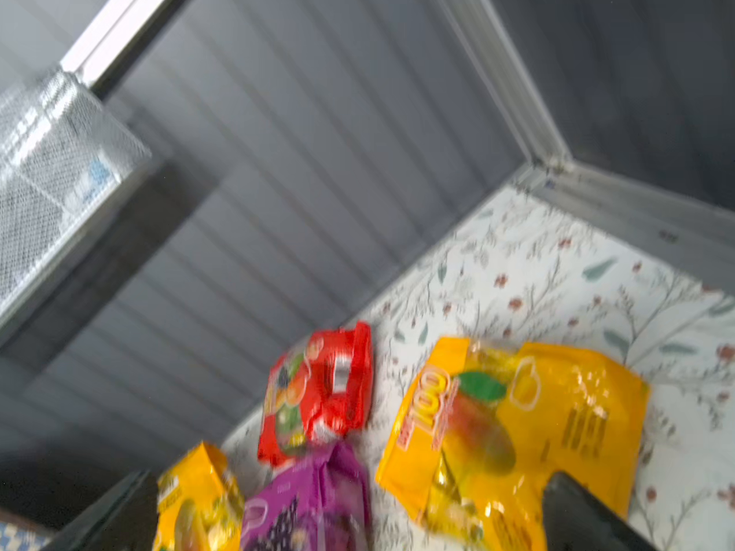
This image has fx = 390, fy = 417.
> If the gripper wants to line up with the red snack packet at <321, 377>, which way should it move laterally? Format: JSON
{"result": "left"}
> Hey, can you tell whether the yellow snack packet at <506, 415> is left or right of the gripper in this picture? Format: JSON
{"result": "right"}
> compared to the yellow snack packet at <506, 415>, is the red snack packet at <321, 377> closer to or farther from the camera? Format: JSON
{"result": "farther"}
